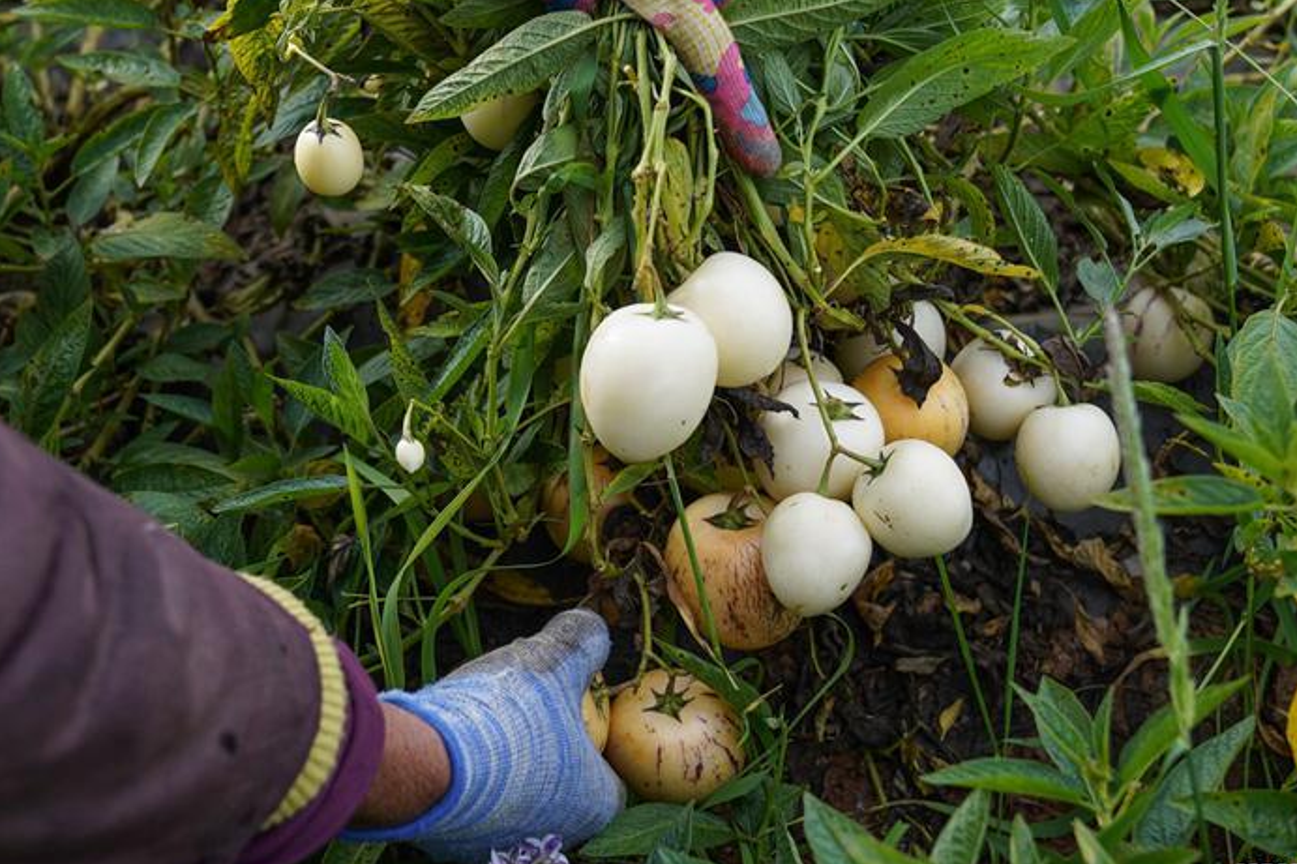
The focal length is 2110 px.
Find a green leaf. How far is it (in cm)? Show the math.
Position in the image: (949, 79)
Edge pixels: (859, 119), (1065, 38)
Size in pixels = sqrt((1065 - 859)**2 + (119 - 38)**2) = 221 px
Actual size ~ 11.5 cm
Depth = focal length * actual size / size in pixels = 2110 * 11.5 / 221 = 109.8 cm
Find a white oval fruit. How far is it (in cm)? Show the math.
Position in the image: (647, 379)
Edge pixels: (621, 458), (671, 308)
Size in pixels = sqrt((671 - 621)**2 + (458 - 308)**2) = 158 px
Actual size ~ 7.4 cm
Depth = focal length * actual size / size in pixels = 2110 * 7.4 / 158 = 98.8 cm
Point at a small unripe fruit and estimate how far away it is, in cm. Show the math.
Position in the image: (1069, 456)
Edge pixels: (1059, 407), (1078, 510)
Size in pixels = sqrt((1078 - 1059)**2 + (510 - 407)**2) = 105 px
Actual size ~ 5.4 cm
Depth = focal length * actual size / size in pixels = 2110 * 5.4 / 105 = 108.5 cm
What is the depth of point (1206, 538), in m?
1.184
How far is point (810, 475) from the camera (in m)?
1.074
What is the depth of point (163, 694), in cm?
84.1
